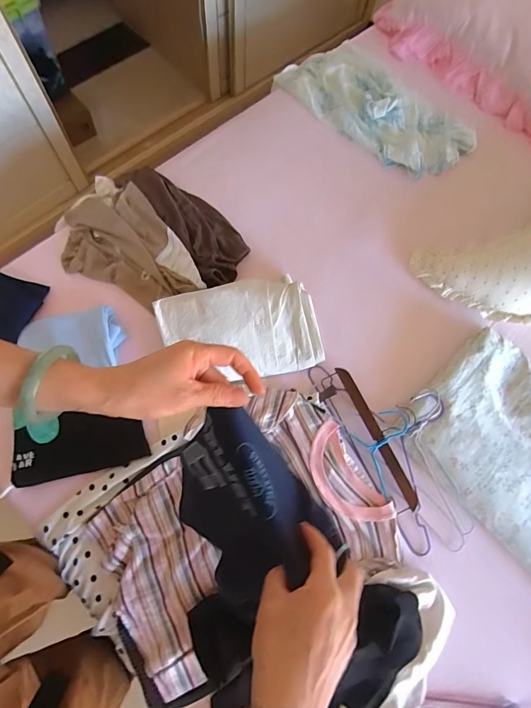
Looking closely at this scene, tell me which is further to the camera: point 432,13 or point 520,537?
point 432,13

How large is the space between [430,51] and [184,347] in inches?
52.49

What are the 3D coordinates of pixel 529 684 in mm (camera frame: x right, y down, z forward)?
(467, 586, 680)

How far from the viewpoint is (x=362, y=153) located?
105.1 centimetres

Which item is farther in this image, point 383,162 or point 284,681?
point 383,162

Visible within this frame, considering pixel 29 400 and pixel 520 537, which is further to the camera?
pixel 520 537

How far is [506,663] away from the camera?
69.3 cm

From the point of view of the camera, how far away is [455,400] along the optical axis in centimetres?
79.1

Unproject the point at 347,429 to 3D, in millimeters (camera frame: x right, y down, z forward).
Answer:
(170, 156, 791)

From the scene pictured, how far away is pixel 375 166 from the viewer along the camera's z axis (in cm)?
105.2

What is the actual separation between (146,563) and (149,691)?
202 mm

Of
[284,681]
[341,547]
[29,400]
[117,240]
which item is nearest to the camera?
[284,681]

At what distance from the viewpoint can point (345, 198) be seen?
3.516 feet

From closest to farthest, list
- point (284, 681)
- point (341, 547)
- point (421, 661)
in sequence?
point (284, 681) → point (341, 547) → point (421, 661)

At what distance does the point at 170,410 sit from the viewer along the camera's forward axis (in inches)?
12.71

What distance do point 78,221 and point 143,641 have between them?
878 mm

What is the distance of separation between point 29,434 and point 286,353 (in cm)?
52.4

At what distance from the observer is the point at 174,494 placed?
2.428ft

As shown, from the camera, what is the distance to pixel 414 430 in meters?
0.787

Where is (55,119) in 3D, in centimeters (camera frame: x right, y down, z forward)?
(-61.5, -68.4, 112.0)

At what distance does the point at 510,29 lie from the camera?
1018 millimetres

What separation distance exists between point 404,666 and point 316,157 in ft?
3.835

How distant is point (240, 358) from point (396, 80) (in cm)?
129.7
